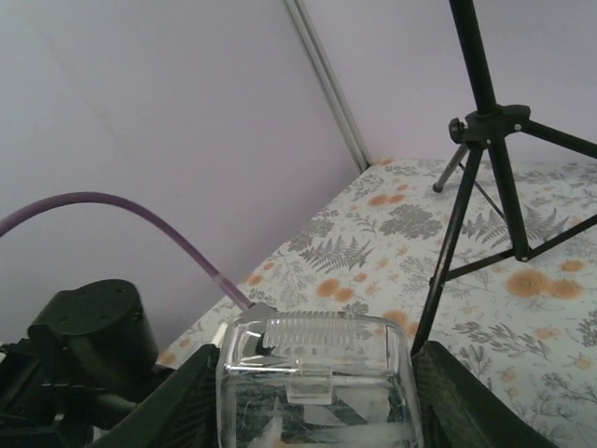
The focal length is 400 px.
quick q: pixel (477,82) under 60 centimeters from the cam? yes
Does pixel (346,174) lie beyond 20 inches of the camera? yes
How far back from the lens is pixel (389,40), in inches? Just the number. 28.2
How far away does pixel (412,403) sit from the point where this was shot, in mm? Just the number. 68
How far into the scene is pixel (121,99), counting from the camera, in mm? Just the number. 670
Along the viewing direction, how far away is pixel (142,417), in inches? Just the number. 2.4
